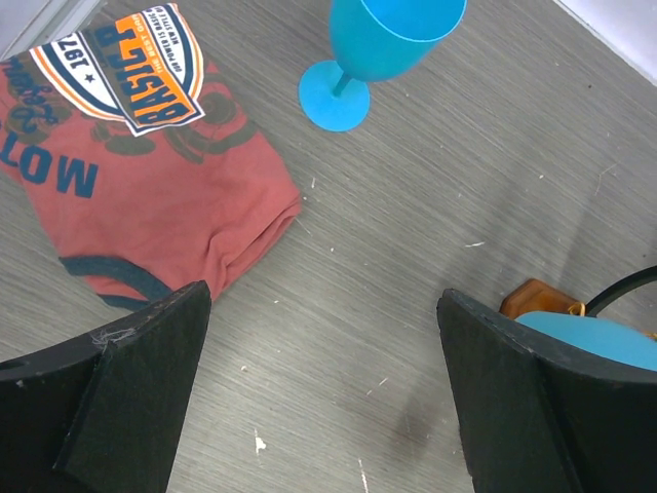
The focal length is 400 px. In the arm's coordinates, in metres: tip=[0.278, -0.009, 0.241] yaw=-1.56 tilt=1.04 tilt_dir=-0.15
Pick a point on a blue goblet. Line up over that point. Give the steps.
Blue goblet: at (382, 38)
Spot straight below the gripper: (259, 298)
Offset right in the image: about 0.054 m
Offset up in the image: about 0.160 m
Image right, in the arm's axes = (cos(yaw), sin(yaw)) = (cos(-1.56), sin(-1.56)) = (0.011, -1.000)
Image up, in the arm's axes = (-sin(yaw), cos(yaw)) = (1.000, 0.011)
Move = offset right * image right + offset up * image up = 0.054 * (0.011, -1.000) + 0.160 * (1.000, 0.011) = (0.161, -0.052) m
Goal = tip + move = (0.278, -0.009) + (0.161, -0.052) = (0.439, -0.061) m
Length of the move = sqrt(0.161^2 + (-0.052)^2) = 0.169 m
Lined up already (within 0.02 m)? 0.169 >= 0.02, so no
